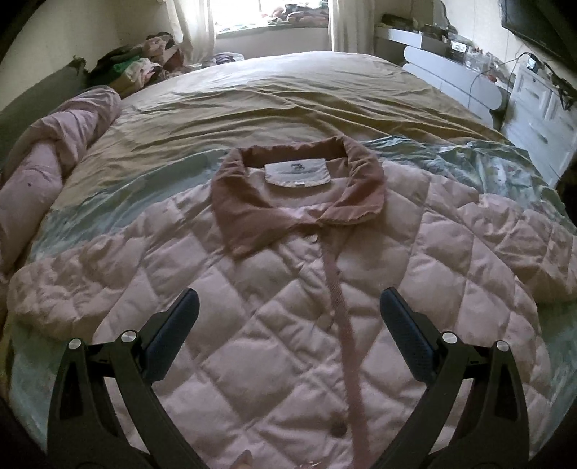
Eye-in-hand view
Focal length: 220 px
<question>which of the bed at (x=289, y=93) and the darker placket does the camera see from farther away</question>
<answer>bed</answer>
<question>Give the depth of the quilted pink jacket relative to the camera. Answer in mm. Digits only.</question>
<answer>183</answer>
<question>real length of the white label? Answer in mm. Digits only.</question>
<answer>91</answer>
